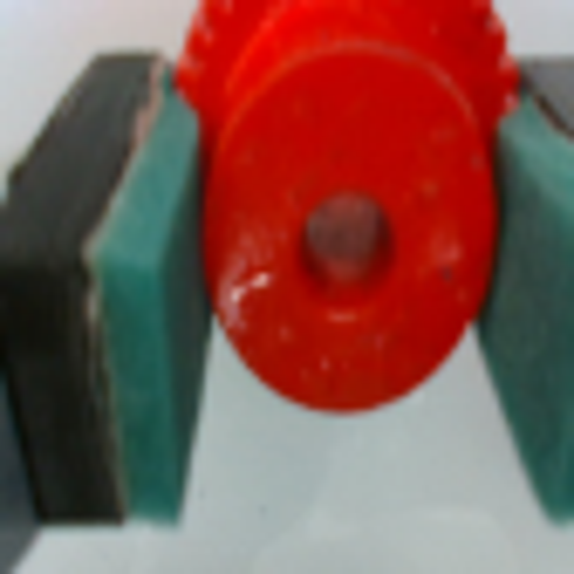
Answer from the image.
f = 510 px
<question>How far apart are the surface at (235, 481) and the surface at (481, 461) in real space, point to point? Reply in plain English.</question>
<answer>About 6.6 in apart.</answer>
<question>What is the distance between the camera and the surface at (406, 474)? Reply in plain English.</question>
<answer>Roughly 12.9 in.</answer>
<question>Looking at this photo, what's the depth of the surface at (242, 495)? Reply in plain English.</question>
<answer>Depth: 12.6 in.</answer>
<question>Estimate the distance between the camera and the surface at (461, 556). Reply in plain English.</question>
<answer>14.0 in, roughly.</answer>
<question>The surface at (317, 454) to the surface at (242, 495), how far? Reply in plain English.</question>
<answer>Estimated: 2.2 in.</answer>
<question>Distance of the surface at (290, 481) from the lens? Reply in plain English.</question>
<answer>It's roughly 12.7 in from the lens.</answer>
